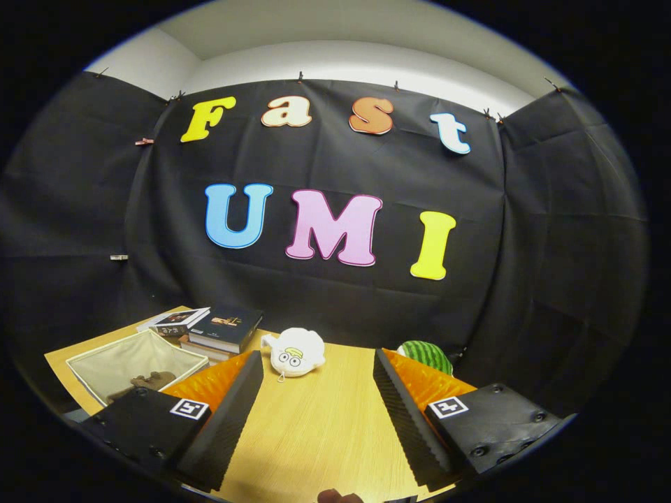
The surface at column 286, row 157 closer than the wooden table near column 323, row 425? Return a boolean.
false
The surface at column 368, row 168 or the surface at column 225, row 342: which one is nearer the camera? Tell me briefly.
It's the surface at column 225, row 342.
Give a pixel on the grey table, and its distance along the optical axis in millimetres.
I can't spot any grey table.
